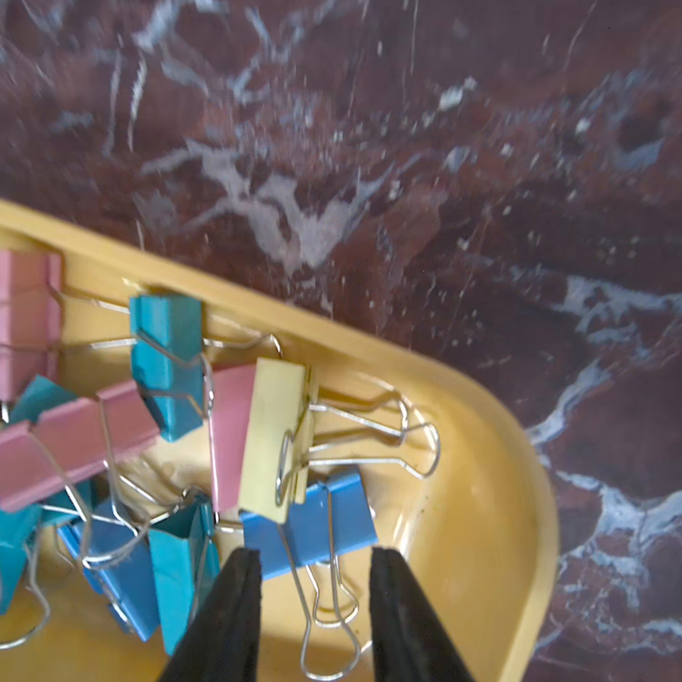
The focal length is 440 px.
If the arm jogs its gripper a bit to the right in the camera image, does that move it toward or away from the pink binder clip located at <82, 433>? away from
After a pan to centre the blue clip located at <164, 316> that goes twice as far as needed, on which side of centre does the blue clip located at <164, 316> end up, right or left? right
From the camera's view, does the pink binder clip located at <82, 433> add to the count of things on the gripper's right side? no
